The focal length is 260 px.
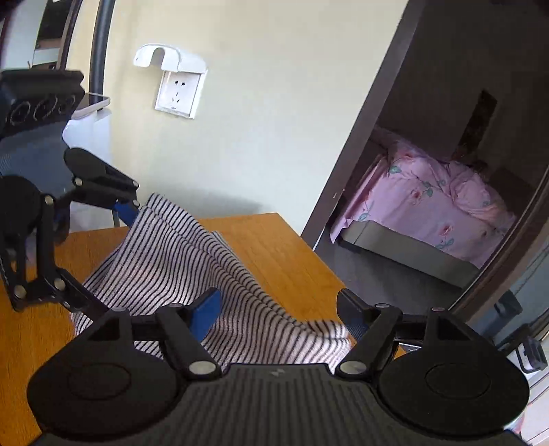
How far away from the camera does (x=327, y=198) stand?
0.626 meters

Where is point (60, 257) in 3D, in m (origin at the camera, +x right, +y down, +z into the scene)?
(-0.292, 0.032, 0.246)

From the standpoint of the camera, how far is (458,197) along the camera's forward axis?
1077 mm

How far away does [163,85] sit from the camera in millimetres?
434

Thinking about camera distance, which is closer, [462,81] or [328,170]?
[328,170]

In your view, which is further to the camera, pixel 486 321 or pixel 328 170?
pixel 486 321

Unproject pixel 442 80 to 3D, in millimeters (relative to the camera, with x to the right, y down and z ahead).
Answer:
(1904, -1795, 2130)

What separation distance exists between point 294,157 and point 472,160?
132.12 inches

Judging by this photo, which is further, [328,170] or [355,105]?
[328,170]

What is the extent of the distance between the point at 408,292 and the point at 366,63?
1285 mm

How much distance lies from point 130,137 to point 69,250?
36.0 centimetres

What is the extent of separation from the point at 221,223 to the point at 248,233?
51 millimetres

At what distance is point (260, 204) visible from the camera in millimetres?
561

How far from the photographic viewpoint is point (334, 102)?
42.6 centimetres

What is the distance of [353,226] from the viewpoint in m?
1.339

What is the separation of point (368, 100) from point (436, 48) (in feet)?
9.284

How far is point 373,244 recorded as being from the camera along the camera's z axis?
138.7 centimetres

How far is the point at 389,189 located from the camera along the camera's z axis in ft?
3.839

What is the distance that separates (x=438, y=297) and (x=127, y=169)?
1.706 m

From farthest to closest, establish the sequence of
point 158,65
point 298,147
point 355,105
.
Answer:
1. point 298,147
2. point 355,105
3. point 158,65

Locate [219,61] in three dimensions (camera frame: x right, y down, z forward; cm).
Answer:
(-11.7, -33.5, 40.6)

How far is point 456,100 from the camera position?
2213mm

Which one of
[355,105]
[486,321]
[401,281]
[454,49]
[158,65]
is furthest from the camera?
[454,49]
